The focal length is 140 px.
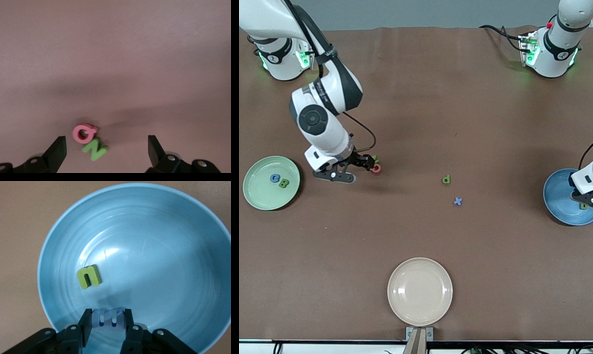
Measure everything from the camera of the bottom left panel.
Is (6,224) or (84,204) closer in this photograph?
(84,204)

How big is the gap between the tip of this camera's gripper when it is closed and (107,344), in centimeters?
3.5

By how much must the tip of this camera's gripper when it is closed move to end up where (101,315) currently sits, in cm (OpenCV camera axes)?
(-0.8, -0.7, 0.1)

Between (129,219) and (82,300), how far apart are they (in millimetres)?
110

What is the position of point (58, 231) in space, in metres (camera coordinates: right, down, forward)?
(-0.058, -0.037, 0.138)

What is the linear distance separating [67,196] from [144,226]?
0.089 m

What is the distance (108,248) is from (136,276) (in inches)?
1.71

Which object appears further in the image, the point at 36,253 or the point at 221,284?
the point at 36,253

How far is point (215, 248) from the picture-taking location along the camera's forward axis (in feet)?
0.416

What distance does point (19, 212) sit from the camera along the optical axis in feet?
0.528

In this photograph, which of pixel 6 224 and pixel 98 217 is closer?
pixel 98 217

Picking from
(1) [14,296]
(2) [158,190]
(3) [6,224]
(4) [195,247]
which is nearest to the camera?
(2) [158,190]

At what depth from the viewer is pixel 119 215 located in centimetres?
14.1

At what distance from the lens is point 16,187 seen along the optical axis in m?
0.155

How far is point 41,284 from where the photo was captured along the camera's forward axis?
0.151 m

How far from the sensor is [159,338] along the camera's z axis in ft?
0.336

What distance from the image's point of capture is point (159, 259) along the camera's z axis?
15.0 cm

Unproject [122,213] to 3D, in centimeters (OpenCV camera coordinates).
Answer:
(0.6, -5.6, 13.9)

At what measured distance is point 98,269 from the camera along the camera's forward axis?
0.527ft

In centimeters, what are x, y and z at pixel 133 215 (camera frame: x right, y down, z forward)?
(1.7, -5.4, 13.9)

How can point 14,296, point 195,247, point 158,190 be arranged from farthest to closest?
1. point 14,296
2. point 195,247
3. point 158,190

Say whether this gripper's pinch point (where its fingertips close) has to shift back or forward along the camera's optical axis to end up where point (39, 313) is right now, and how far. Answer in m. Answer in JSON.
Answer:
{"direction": "forward", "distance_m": 0.027}

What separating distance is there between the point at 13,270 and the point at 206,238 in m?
0.225

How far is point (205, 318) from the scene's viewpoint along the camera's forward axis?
147 millimetres

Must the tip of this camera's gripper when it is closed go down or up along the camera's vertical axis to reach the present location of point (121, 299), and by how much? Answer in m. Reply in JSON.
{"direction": "up", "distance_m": 0.027}

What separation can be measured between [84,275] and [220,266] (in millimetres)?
137

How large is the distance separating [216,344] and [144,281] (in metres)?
0.120
